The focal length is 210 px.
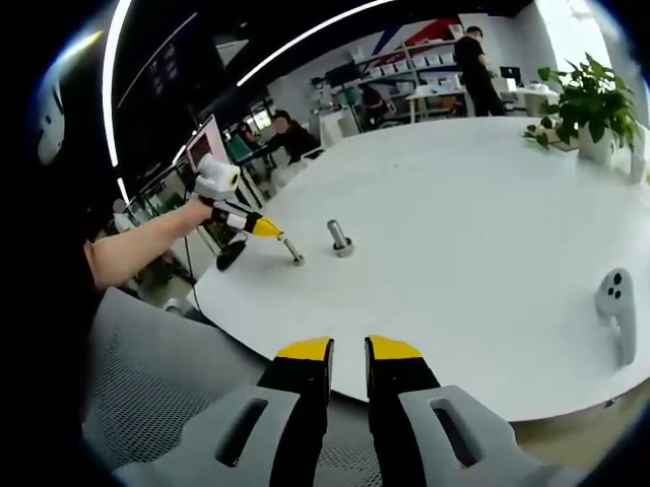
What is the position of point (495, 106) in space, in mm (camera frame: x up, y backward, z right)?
(1713, -1716, 1959)

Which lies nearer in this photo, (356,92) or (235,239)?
(235,239)

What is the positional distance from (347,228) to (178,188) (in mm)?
5456

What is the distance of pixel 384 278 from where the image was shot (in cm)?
31.0

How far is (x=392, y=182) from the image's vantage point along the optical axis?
533 millimetres

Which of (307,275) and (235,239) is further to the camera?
(235,239)

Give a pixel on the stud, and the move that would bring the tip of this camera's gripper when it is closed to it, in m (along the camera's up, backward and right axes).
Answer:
[339, 238], offset (0.062, -0.246, -0.009)

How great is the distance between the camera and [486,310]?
0.664ft

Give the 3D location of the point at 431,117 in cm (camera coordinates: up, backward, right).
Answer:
(290.3, -400.1, 213.8)

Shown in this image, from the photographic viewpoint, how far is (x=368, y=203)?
1.627 ft

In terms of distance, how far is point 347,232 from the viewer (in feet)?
1.426

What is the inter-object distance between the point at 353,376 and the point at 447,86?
3631 mm

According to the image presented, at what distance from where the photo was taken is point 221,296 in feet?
1.434

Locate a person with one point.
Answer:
[475,61]

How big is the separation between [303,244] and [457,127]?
0.837m

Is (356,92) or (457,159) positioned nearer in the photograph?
(457,159)

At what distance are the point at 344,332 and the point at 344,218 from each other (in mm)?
279

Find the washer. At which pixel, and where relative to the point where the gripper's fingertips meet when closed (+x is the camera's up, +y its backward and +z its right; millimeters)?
(296, 258), offset (24, -291, -96)

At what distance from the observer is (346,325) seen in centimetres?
27.3

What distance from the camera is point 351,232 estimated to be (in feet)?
1.411
